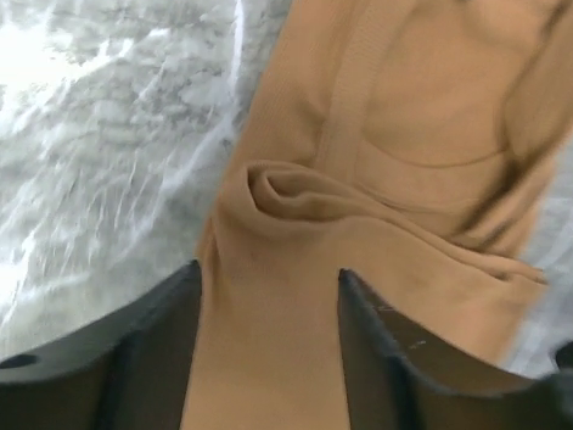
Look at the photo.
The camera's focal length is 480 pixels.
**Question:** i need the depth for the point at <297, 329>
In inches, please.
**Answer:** 9.2

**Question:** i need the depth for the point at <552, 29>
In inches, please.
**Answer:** 10.0

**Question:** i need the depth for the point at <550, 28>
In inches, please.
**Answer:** 10.0

